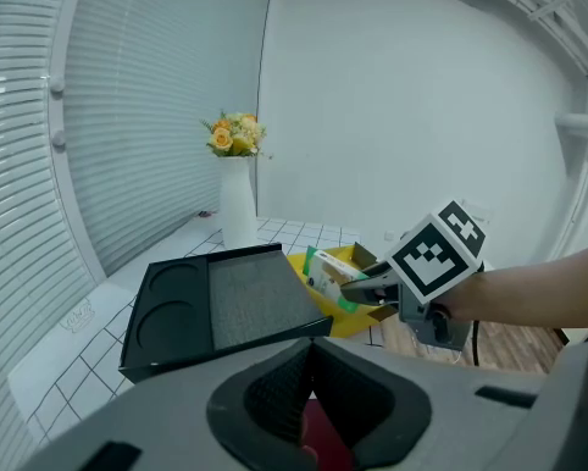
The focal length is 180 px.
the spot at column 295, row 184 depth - 134.8 cm
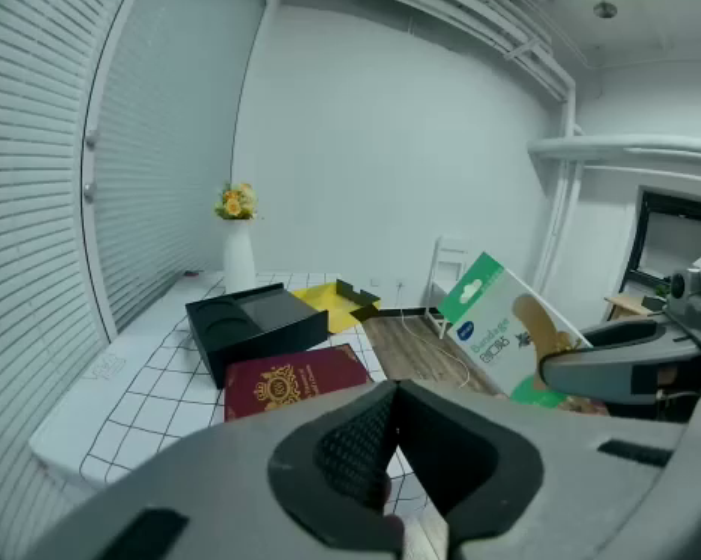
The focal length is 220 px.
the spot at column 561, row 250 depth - 187.8 cm
